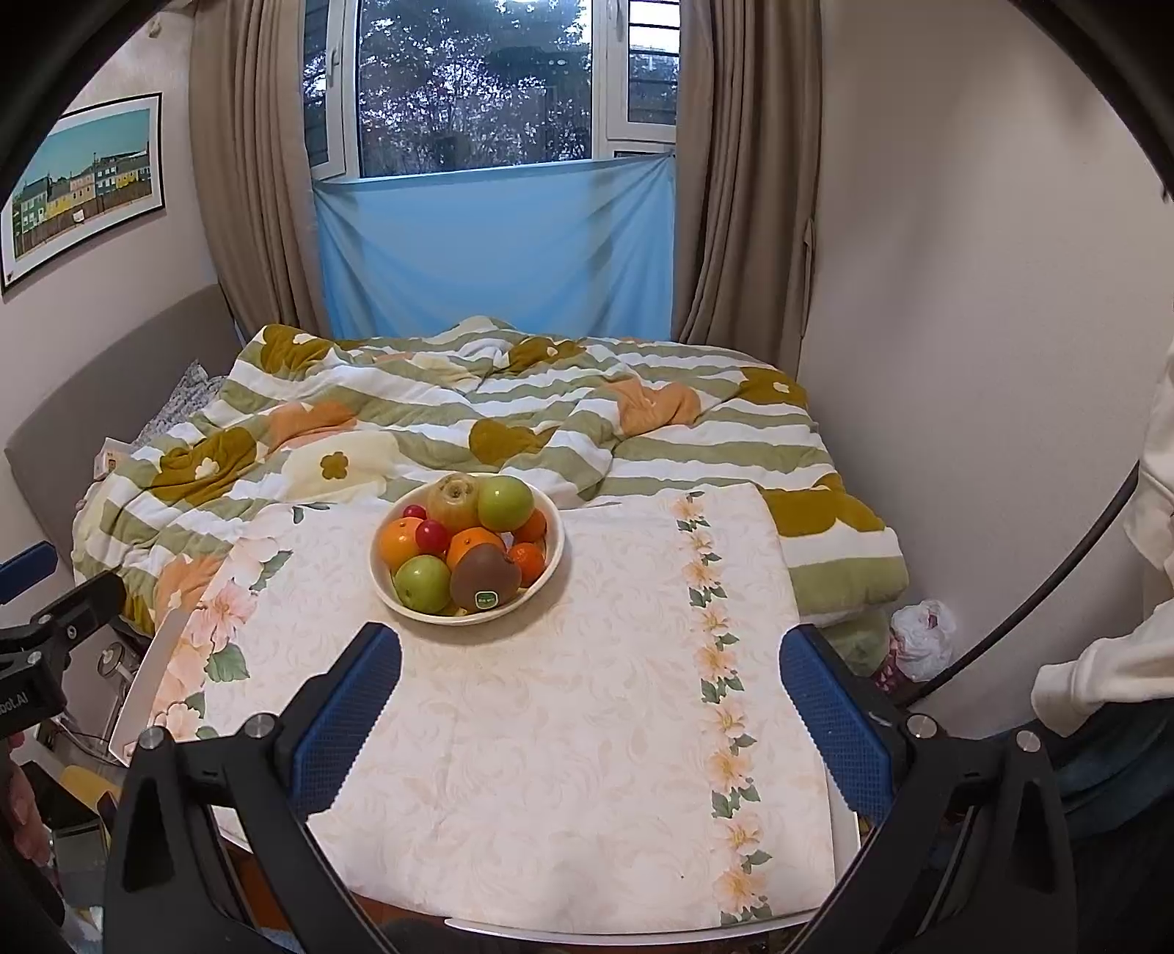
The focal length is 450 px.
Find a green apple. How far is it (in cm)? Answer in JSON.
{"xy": [422, 581], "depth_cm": 36.7}
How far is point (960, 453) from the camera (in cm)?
61.8
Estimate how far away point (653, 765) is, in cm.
29.5
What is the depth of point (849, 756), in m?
0.069
